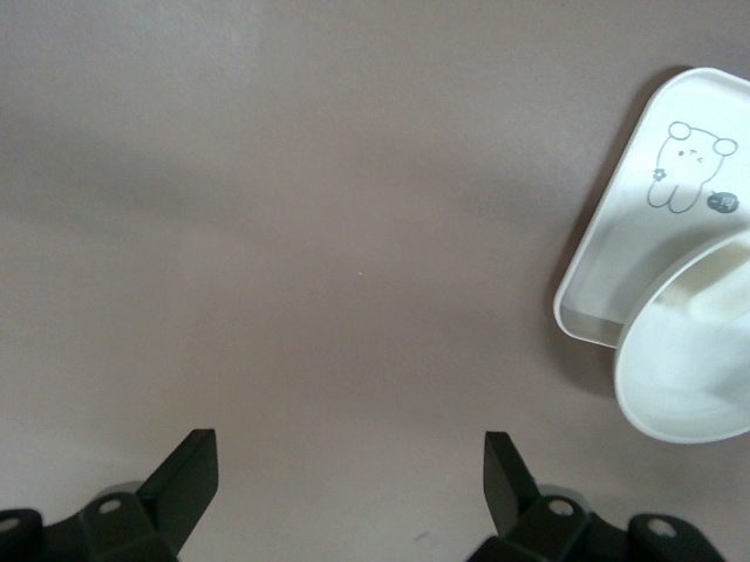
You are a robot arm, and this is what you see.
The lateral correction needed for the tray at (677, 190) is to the right.
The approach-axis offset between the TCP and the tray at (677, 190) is 8.0 in.
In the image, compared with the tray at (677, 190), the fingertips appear lower.
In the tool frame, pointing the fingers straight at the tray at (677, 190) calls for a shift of 9.7 in to the right and 4.8 in up.
